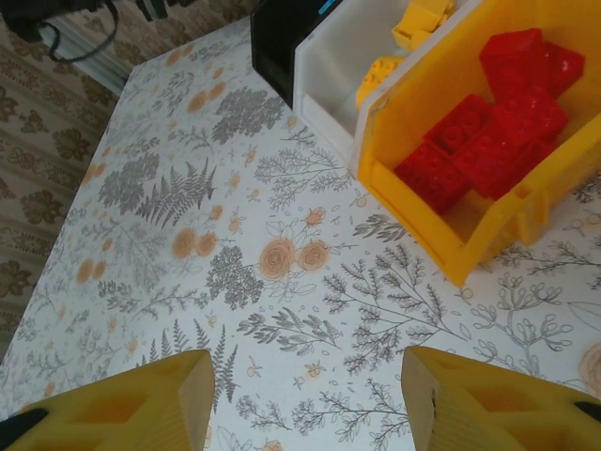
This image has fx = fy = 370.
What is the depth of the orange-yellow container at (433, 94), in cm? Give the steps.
Physical size ~ 12.7 cm
Edges: (436, 45), (571, 189)
Apparent size = sqrt((571 - 436)**2 + (189 - 45)**2) = 197 px
Depth = focal length * physical size / apparent size = 370 * 12.7 / 197 = 23.9 cm
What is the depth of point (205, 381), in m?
0.09
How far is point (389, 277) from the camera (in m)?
0.29
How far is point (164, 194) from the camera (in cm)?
50.7
